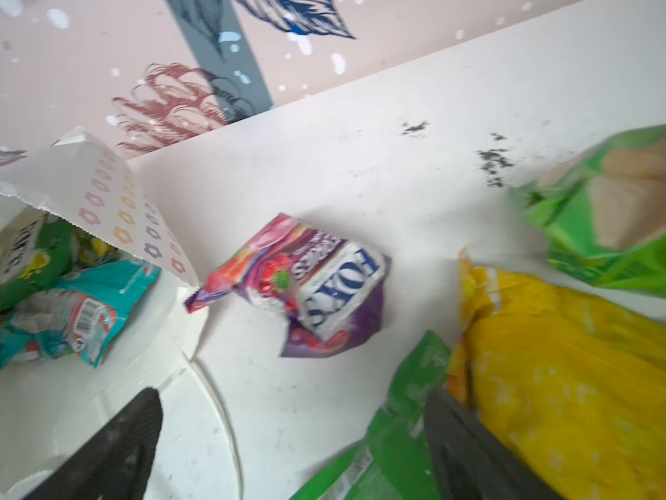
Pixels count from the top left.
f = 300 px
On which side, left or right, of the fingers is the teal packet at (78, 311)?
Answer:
left
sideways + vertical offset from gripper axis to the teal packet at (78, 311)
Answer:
left: 20.5 cm; down: 9.9 cm
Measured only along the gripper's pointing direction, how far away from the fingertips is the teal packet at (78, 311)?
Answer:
15.5 cm
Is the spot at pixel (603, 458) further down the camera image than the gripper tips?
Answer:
yes
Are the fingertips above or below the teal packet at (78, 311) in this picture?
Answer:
below
